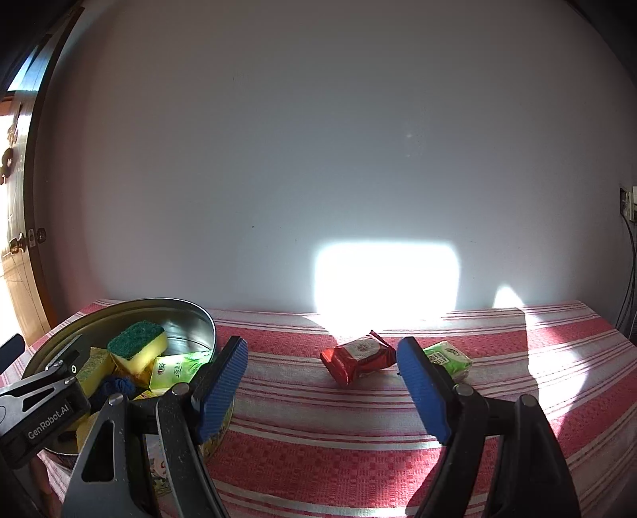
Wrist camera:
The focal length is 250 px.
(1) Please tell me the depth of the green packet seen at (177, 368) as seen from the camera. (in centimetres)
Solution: About 19.5 centimetres
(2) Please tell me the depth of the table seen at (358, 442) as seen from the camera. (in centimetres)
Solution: About 17.6 centimetres
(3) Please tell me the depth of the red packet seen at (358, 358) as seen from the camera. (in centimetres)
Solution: About 22.8 centimetres
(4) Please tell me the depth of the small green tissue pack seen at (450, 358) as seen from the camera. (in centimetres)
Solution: About 21.7 centimetres
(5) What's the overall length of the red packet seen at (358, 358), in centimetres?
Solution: About 6.9 centimetres
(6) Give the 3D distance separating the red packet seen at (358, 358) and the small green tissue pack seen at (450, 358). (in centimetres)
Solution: About 9.7 centimetres
